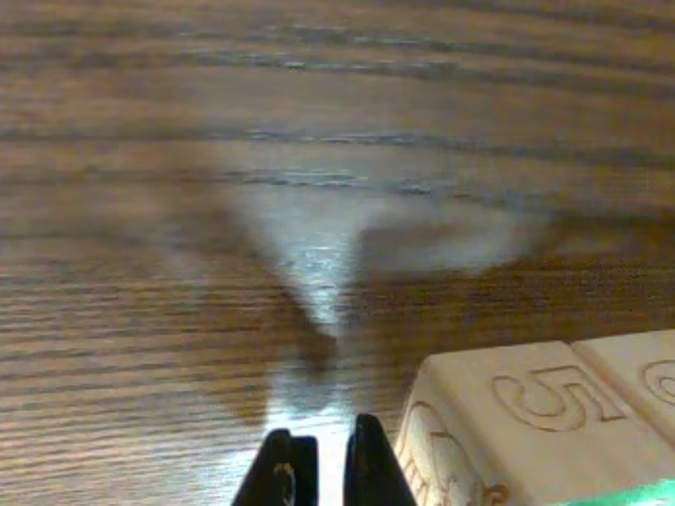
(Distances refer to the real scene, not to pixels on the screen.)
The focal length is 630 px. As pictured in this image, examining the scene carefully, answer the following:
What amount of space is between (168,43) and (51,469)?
0.063 m

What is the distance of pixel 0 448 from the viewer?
0.280 feet

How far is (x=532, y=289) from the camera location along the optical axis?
107 millimetres

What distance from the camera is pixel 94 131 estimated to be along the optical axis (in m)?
0.068

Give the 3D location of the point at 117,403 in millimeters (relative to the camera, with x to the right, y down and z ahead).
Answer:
(-31, 21, 88)

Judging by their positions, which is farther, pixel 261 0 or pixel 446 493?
pixel 446 493

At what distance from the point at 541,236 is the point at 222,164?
5.3cm

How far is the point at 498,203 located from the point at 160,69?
0.052 meters

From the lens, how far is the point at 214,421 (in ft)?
0.317

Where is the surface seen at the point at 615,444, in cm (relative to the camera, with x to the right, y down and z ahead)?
(4.0, 2.7, 9.3)

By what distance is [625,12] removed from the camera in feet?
0.281

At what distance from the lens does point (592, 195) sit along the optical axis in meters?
0.101

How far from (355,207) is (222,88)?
0.97 inches

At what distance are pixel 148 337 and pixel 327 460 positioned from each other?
0.094 feet

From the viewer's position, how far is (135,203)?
7.4cm

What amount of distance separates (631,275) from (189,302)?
7.8 cm

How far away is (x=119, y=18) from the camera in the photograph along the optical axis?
0.063 meters

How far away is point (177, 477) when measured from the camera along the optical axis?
3.94 inches

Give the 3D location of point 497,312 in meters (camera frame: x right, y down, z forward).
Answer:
(0.026, 0.010, 0.107)

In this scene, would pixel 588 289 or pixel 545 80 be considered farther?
pixel 588 289
